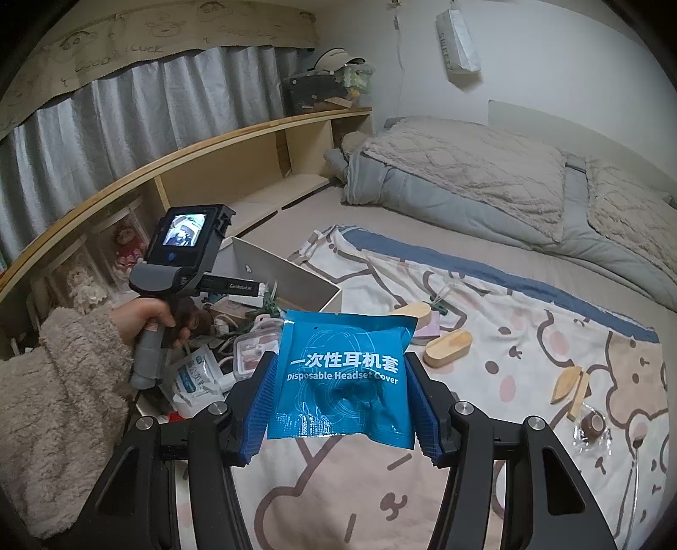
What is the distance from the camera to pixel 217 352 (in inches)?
13.51

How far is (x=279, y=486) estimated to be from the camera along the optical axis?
24.6 centimetres

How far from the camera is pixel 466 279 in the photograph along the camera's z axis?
48.3 cm

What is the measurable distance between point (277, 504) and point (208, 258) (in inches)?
11.67

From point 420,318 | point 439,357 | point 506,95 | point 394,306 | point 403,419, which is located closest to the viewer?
point 403,419

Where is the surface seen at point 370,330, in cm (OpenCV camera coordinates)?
(1.4, 1.9, 12.5)

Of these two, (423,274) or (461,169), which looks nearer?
(423,274)

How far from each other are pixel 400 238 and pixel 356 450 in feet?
1.79

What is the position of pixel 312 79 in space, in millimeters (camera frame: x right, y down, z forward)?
(-123, -926, 860)

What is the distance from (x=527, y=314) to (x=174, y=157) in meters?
0.83

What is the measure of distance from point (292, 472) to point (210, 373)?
0.552ft

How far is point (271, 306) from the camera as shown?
0.41m

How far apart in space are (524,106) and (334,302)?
3.608ft

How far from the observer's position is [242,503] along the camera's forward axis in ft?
0.73

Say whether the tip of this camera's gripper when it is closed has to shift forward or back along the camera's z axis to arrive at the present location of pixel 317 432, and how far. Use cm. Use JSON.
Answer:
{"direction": "back", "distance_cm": 3.7}

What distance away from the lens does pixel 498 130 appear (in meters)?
0.72

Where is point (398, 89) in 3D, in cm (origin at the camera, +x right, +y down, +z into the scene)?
(26.5, -92.5, 90.9)

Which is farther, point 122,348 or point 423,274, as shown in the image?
point 423,274

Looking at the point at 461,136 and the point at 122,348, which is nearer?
the point at 122,348

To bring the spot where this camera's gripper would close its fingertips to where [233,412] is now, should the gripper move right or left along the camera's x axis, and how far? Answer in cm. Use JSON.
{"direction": "left", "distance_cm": 3.5}

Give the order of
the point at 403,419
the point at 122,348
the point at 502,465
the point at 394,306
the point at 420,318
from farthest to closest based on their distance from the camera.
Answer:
the point at 394,306, the point at 420,318, the point at 502,465, the point at 122,348, the point at 403,419

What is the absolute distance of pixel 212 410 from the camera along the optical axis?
0.07 metres

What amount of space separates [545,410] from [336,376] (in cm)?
38.3

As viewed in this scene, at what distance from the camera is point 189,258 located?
0.24m

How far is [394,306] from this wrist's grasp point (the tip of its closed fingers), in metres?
0.36

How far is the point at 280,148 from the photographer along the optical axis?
1020 mm

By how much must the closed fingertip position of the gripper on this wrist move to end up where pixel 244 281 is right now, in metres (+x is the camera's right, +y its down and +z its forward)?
(-0.116, -0.048, 0.171)
